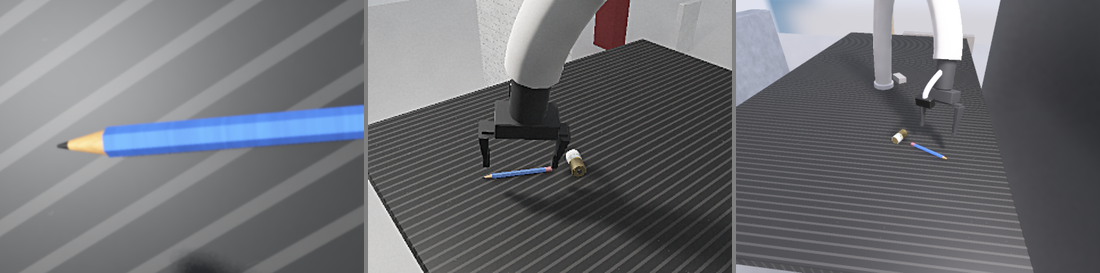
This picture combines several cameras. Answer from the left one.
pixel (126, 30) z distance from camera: 161 mm
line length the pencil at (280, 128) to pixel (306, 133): 8 mm
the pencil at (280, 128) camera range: 142 mm
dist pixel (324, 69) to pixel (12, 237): 119 mm
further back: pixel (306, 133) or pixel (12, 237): Pixel (12, 237)
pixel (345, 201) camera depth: 148 mm
